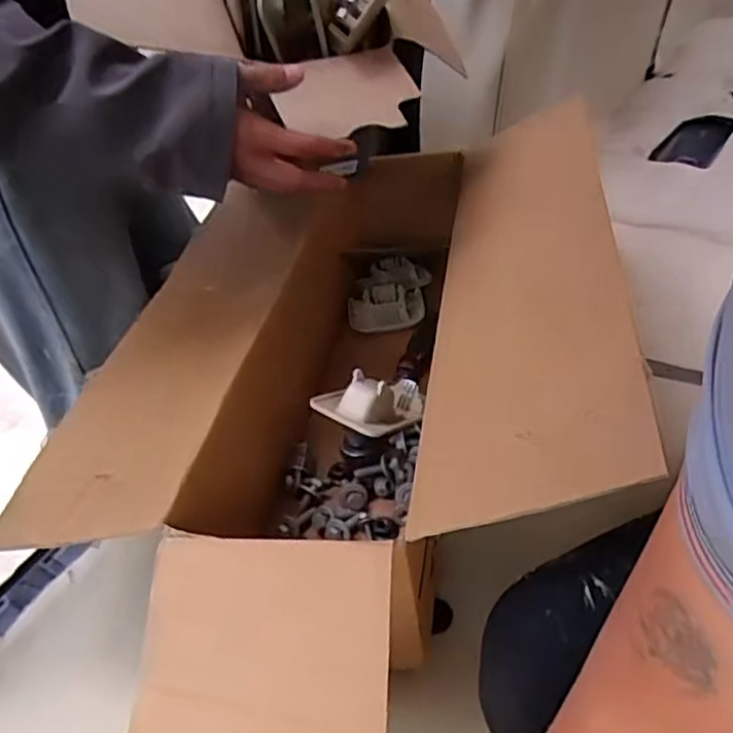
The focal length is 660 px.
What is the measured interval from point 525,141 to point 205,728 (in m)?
0.723

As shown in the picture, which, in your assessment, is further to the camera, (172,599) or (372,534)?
(372,534)

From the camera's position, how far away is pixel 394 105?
579mm

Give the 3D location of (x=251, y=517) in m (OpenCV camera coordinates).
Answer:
(-0.100, 0.132, 0.585)

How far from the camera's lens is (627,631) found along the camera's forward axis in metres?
0.264

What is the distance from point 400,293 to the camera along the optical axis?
86.3 cm

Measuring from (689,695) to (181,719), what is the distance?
294 millimetres

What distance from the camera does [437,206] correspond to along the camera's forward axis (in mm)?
934

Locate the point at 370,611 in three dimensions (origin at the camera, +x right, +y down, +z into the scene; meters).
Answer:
(0.003, 0.149, 0.404)

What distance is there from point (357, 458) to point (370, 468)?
0.056 feet

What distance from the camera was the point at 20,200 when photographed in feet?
2.156

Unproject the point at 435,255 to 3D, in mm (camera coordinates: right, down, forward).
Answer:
(99, -157, 934)

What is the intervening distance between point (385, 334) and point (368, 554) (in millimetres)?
443

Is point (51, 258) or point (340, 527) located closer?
point (340, 527)

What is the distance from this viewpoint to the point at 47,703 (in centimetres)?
53.3

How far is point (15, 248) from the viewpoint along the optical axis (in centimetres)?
68.3

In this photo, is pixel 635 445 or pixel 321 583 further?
pixel 321 583

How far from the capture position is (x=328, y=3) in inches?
23.70

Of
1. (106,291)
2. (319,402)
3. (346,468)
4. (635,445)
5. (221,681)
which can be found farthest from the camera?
(106,291)

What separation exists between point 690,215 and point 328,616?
2.858 feet

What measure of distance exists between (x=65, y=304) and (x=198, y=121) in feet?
1.032

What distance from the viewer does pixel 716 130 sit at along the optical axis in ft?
3.923

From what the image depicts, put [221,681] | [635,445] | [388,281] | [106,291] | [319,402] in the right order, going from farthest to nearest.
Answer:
1. [388,281]
2. [106,291]
3. [319,402]
4. [221,681]
5. [635,445]
